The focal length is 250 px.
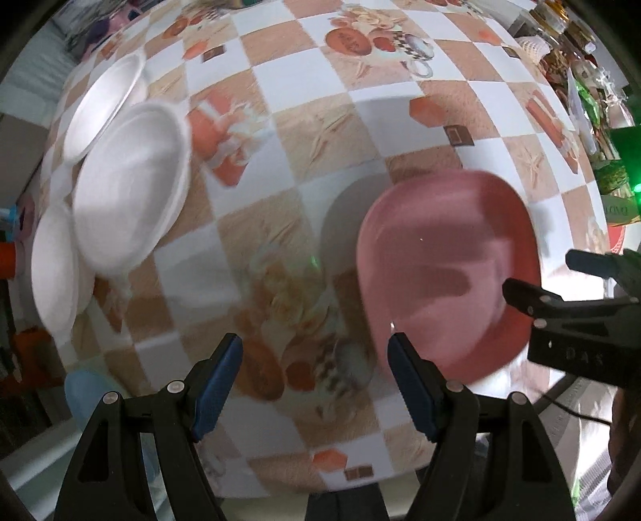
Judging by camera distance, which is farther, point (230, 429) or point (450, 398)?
point (230, 429)

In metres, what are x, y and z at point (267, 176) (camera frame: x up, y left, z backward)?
(0.067, 0.033, -0.161)

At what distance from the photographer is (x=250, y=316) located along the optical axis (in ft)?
0.54

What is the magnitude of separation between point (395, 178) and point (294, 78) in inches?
4.71

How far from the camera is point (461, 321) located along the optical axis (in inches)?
6.19

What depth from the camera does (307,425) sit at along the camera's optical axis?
6.57 inches

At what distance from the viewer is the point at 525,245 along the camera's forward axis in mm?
138

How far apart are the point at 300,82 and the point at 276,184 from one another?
95 millimetres

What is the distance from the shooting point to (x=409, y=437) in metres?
0.16

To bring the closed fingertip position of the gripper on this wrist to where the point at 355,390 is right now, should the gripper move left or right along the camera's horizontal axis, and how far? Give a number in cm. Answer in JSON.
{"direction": "right", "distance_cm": 2.9}

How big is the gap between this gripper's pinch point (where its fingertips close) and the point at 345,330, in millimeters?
38

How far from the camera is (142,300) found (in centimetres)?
17.0

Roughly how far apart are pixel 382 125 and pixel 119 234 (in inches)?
9.43

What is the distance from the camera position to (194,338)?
0.17m

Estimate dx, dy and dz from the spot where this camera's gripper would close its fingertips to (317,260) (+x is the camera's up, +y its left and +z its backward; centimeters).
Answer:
(4.3, -0.1, -3.1)

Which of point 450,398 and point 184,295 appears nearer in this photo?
point 450,398

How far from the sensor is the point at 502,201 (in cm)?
14.4

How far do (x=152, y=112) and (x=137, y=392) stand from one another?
0.25m

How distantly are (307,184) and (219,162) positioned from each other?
71 mm

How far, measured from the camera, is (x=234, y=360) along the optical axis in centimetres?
10.1

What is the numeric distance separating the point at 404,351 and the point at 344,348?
0.07m

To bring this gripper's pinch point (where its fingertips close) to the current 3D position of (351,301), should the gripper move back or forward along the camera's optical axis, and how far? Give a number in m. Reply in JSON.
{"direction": "forward", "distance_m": 0.031}

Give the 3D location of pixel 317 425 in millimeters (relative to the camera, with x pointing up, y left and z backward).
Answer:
(-119, -1, -167)

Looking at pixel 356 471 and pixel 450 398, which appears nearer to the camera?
pixel 450 398

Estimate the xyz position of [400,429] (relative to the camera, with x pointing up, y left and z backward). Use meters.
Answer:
(-0.128, -0.069, -0.163)
